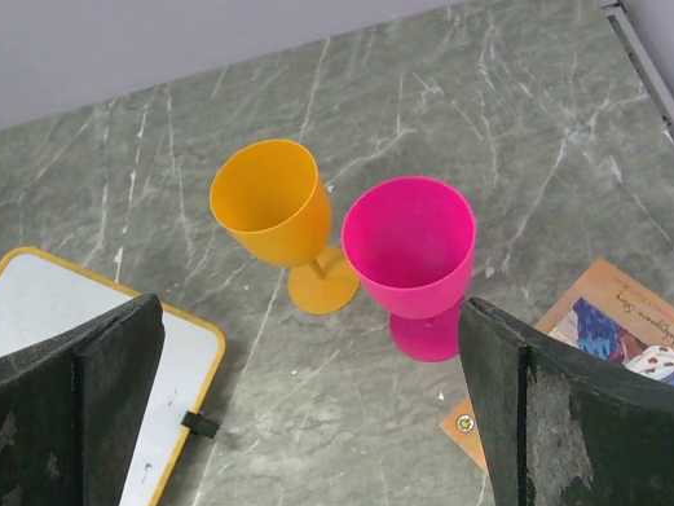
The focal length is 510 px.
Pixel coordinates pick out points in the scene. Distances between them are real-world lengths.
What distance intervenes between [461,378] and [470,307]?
31.3 centimetres

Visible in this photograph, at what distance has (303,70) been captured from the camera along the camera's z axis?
0.665 meters

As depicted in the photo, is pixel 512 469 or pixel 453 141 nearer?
pixel 512 469

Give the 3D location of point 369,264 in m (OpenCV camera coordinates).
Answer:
(0.023, 0.008, 0.357)

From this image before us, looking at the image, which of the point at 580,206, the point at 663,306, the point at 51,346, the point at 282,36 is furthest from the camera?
the point at 282,36

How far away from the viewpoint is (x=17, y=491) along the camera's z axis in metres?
0.076

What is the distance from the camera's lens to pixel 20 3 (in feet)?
1.989

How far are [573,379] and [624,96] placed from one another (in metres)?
0.539

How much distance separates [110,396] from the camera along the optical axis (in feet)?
0.360

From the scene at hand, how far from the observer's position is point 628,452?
70 millimetres

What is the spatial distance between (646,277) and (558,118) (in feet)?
0.631

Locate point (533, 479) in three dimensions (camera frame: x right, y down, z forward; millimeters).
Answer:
(38, 44, 99)

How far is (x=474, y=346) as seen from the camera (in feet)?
0.446

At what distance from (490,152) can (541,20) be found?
205 millimetres

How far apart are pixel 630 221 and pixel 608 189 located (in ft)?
0.126

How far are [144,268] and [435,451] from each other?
1.212 feet

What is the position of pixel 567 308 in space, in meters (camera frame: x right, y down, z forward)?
(0.193, 0.046, 0.427)

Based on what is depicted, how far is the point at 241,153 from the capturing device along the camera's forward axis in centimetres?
39.1

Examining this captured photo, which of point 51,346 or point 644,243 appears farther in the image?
point 644,243

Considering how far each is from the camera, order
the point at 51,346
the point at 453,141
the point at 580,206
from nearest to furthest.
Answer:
the point at 51,346, the point at 580,206, the point at 453,141

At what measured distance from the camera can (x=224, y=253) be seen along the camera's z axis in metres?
0.556

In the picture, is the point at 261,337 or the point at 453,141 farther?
the point at 453,141

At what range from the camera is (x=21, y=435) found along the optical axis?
77mm
